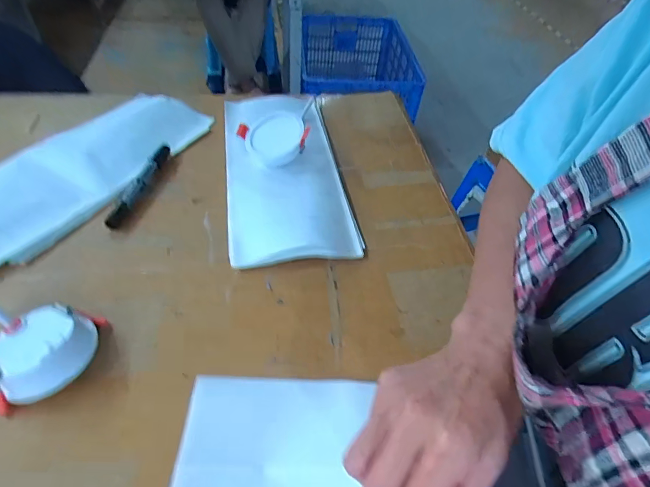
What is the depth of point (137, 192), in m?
0.44
